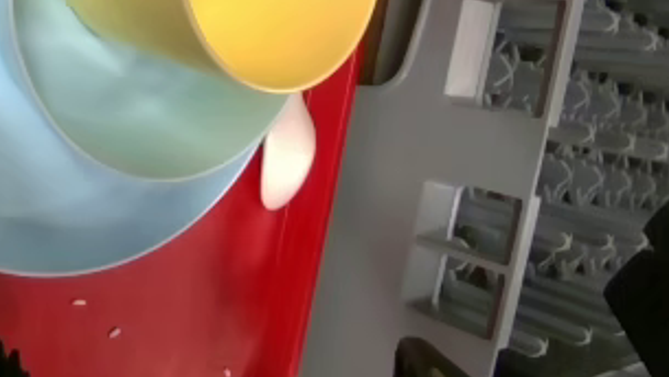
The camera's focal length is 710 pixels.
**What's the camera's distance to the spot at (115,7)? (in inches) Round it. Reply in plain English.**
The distance between the lens and the spot at (115,7) is 8 inches.

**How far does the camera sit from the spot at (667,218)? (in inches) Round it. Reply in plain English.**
The distance from the camera to the spot at (667,218) is 10 inches.

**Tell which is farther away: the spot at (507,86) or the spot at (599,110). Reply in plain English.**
Of the spot at (507,86) and the spot at (599,110), the more remote from the camera is the spot at (599,110).

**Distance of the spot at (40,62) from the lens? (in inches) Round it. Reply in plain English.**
Relative to the camera, the spot at (40,62) sits at a depth of 9 inches.

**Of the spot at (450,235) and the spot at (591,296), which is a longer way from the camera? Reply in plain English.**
When the spot at (450,235) and the spot at (591,296) are compared by camera distance, the farther is the spot at (591,296).

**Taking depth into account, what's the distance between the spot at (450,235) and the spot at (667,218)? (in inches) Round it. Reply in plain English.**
The direct distance between the spot at (450,235) and the spot at (667,218) works out to 4 inches.

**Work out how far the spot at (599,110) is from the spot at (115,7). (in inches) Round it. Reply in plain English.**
The direct distance between the spot at (599,110) and the spot at (115,7) works out to 16 inches.

